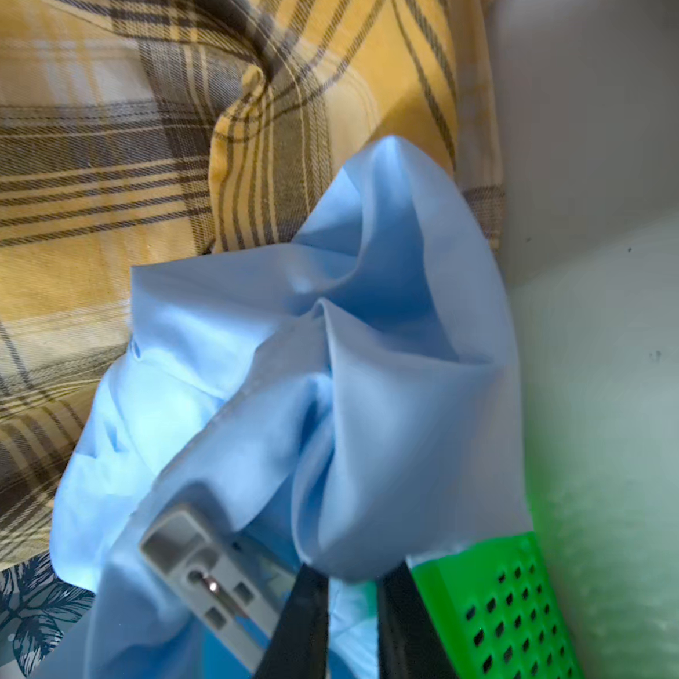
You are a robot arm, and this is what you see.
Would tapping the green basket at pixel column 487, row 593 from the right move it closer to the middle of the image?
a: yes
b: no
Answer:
a
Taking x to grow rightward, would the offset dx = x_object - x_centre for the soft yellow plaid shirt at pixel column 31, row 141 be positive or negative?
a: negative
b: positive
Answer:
a
